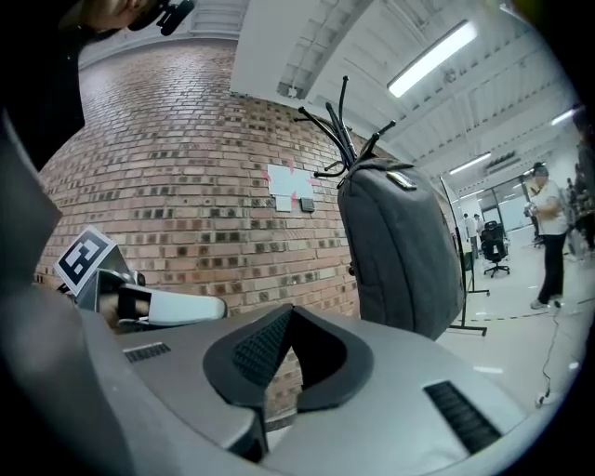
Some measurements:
is pixel (235, 258) further away than 300 millimeters from cam
A: Yes B: No
A
is pixel (182, 290) further away than 200 millimeters from cam
A: Yes B: No
A
is pixel (293, 244) further away than 400 millimeters from cam
A: No B: Yes
B
is pixel (385, 153) further away than 800 millimeters from cam
A: No B: Yes
B
